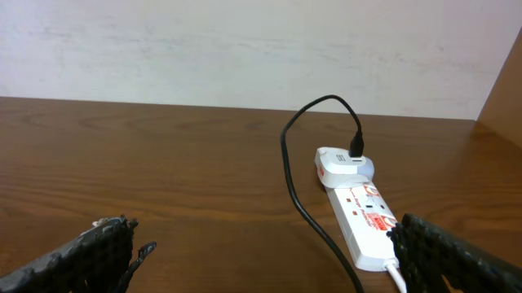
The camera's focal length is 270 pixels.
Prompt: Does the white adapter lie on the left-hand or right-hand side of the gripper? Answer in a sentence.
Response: In the photo, the white adapter is found to the right of the gripper.

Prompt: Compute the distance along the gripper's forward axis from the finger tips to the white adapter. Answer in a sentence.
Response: Looking down the gripper's axis, the fingertips are behind the white adapter by 17.2 cm.

